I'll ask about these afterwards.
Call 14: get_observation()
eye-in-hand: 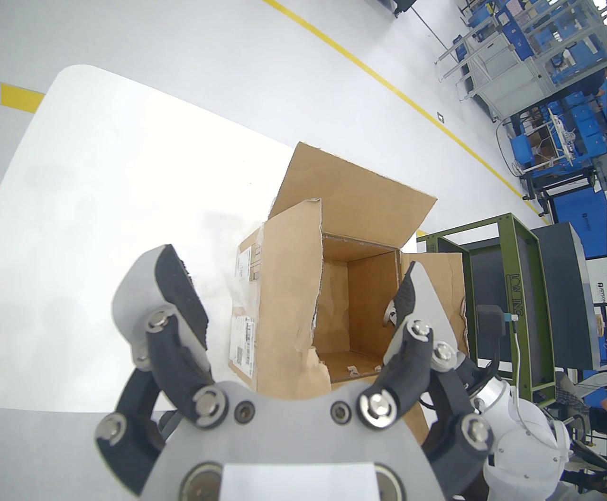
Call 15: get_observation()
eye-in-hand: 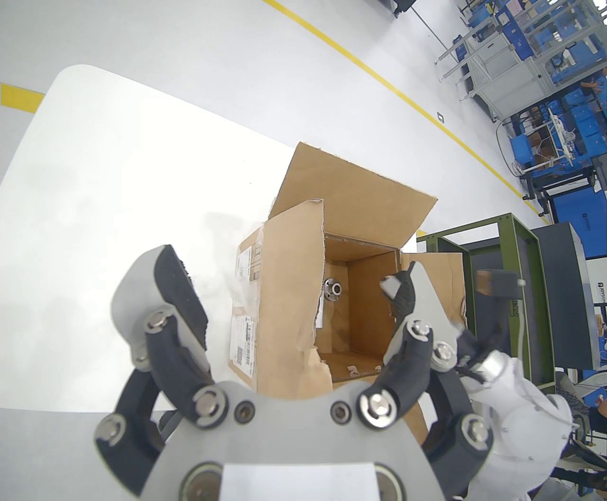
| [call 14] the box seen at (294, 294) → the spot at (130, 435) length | 191 mm |
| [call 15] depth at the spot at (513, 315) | 764 mm |
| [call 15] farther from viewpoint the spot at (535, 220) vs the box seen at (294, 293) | the spot at (535, 220) |
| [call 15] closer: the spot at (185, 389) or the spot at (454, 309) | the spot at (185, 389) |
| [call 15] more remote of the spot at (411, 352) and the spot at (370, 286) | the spot at (370, 286) |
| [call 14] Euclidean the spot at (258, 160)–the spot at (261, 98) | 1060 mm |
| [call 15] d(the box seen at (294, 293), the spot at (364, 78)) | 2367 mm |
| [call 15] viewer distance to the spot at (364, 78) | 1911 mm |
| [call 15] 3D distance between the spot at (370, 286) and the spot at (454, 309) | 170 mm |
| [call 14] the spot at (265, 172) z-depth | 542 mm |
